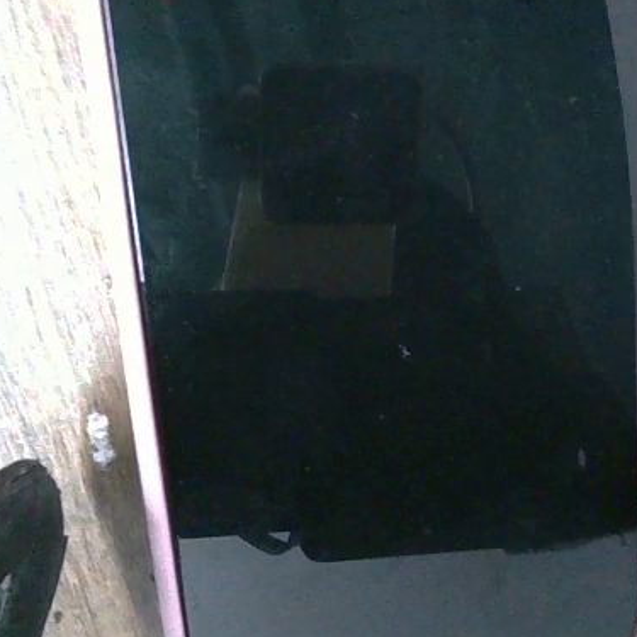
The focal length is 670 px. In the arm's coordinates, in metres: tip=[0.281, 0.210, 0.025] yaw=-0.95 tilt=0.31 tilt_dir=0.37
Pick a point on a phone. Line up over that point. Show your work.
Phone: pixel (381, 75)
Going straight down, the gripper lands at: (350, 488)
Error right in the image ≈ 0.004 m
Error up in the image ≈ 0.060 m
Image right, in the arm's axes = (cos(yaw), sin(yaw)) = (cos(-0.95), sin(-0.95)) = (0.582, -0.813)
Image up, in the arm's axes = (-sin(yaw), cos(yaw)) = (0.813, 0.582)
Move = error right × image right + error up × image up = 0.004 × (0.582, -0.813) + 0.060 × (0.813, 0.582) = (0.051, 0.032) m
Target = tip + move = (0.281, 0.210) + (0.051, 0.032) = (0.332, 0.242) m
Distance to move = √(0.051² + 0.032²) = 0.060 m
Lined up before moving (within 0.02 m)? 0.060 ≥ 0.02, so no
